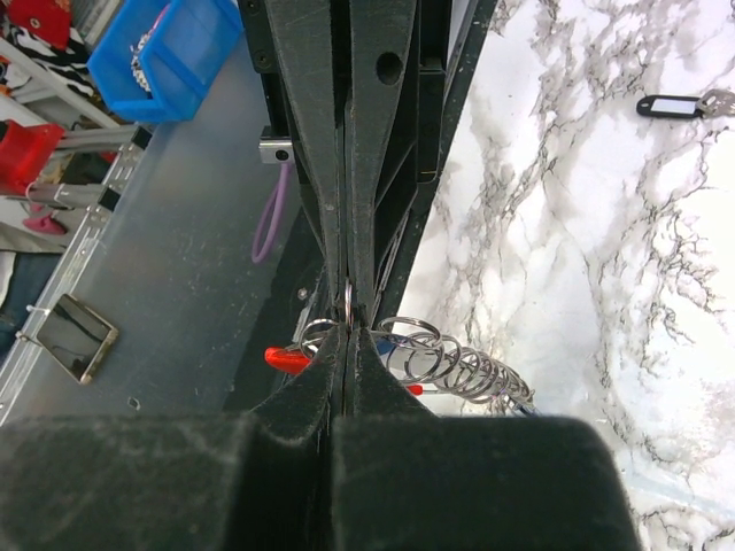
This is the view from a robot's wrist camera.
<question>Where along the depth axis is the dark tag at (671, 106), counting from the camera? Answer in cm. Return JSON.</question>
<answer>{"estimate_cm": 36}</answer>
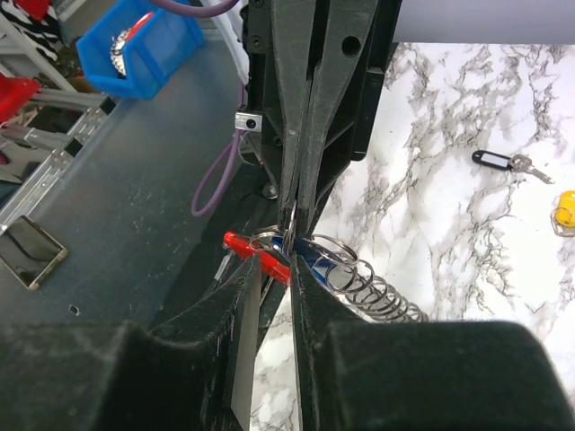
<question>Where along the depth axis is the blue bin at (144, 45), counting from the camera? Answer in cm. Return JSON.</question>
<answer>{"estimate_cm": 66}</answer>
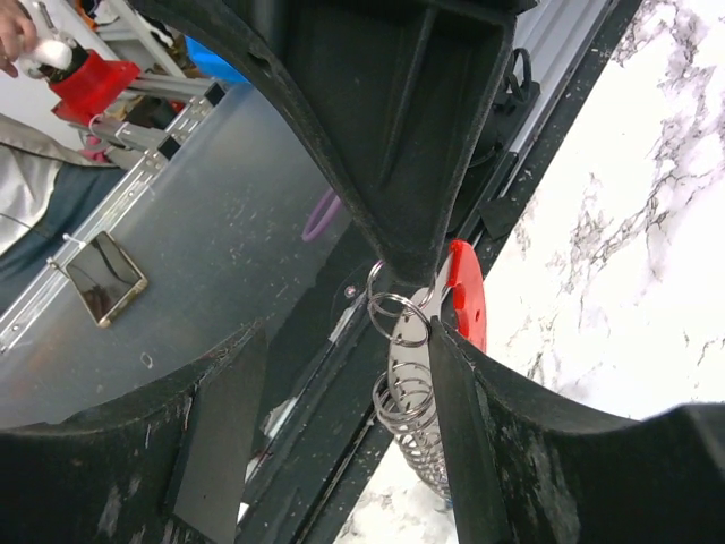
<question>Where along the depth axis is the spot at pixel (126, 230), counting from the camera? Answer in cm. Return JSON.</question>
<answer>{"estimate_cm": 63}</answer>
